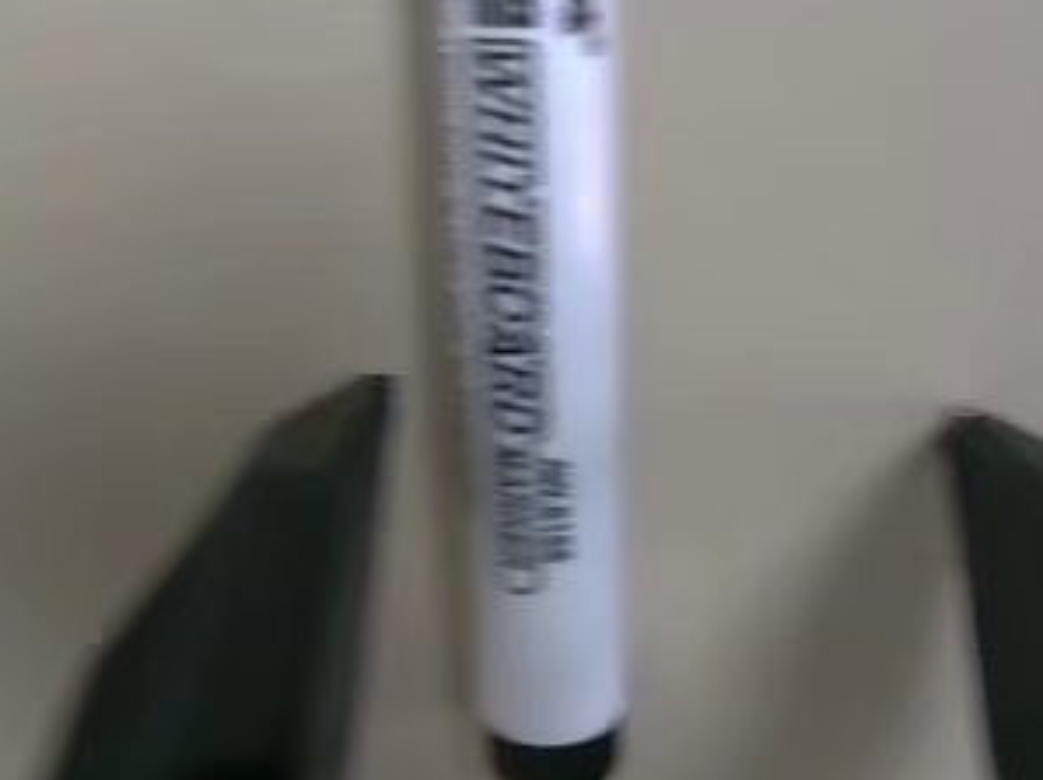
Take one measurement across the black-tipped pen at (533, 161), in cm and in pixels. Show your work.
Real span ≈ 1.5 cm
Edge pixels: (439, 163), (617, 160)
Span in pixels = sqrt((617 - 439)^2 + (163 - 160)^2) = 178 px
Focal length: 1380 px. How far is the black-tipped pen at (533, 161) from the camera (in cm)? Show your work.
Depth = focal length * real span / span in pixels = 1380 * 1.5 / 178 = 11.6 cm
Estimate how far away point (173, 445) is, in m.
0.142
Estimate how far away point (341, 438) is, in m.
0.113
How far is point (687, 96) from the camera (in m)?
0.121
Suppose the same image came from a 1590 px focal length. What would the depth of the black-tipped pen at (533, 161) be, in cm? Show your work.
Depth = focal length * real span / span in pixels = 1590 * 1.5 / 178 = 13.4 cm
